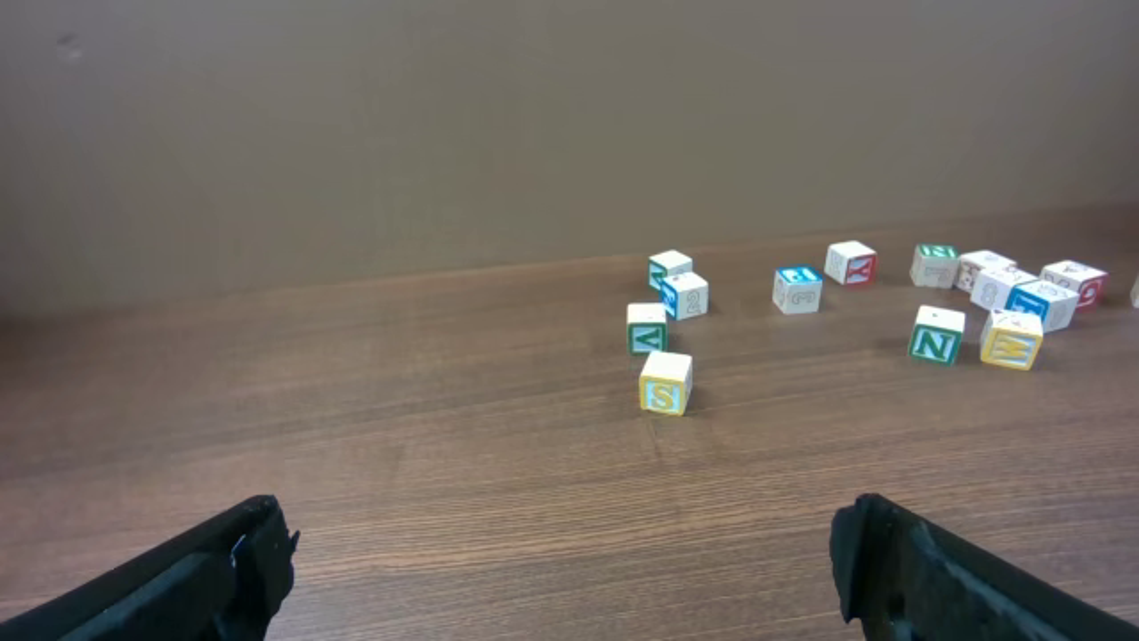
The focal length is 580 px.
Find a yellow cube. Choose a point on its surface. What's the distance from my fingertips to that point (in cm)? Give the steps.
Where the fingertips would meet: pixel (565, 525), depth: about 9.5 cm
Yellow cube: pixel (664, 378), depth: about 37.8 cm
Forward = object depth - fingertip depth = 37.8 - 9.5 = 28.3 cm
Right of the fingertips: about 6.2 cm
Down from the fingertips: about 0.3 cm
Straight-line distance = sqrt(forward^2 + right^2 + down^2) = sqrt(28.3^2 + 6.2^2 + 0.3^2) = 29.0 cm
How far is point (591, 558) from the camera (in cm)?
29.1
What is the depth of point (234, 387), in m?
0.447
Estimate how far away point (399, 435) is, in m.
0.384
